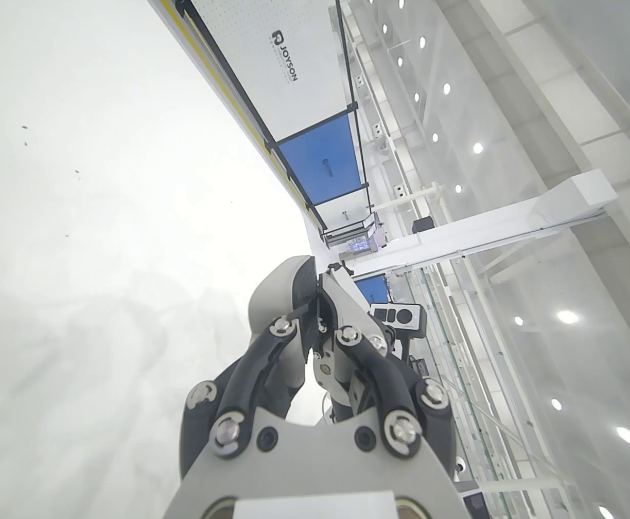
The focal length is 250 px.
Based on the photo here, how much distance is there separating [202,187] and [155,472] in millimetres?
282

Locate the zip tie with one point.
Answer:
(298, 313)

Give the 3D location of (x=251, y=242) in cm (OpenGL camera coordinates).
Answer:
(-10.5, 2.6, -38.4)

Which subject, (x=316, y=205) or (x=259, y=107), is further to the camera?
(x=316, y=205)

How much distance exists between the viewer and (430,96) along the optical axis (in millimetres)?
4612

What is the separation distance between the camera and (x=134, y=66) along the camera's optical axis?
0.814ft

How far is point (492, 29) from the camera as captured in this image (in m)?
3.385

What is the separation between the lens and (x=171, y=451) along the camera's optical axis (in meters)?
0.156

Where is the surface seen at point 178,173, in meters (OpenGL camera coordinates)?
(-0.152, 0.095, -0.265)

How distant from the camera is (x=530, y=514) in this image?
11.113ft

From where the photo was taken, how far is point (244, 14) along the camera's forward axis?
1.677 metres

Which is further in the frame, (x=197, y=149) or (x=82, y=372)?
(x=197, y=149)

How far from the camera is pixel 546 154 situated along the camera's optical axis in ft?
10.362

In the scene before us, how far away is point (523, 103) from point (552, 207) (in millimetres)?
1633

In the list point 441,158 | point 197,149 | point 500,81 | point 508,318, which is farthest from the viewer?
point 441,158

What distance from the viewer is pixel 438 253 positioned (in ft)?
12.376

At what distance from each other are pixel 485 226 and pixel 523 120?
5.177ft

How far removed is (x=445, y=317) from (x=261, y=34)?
222.35 inches
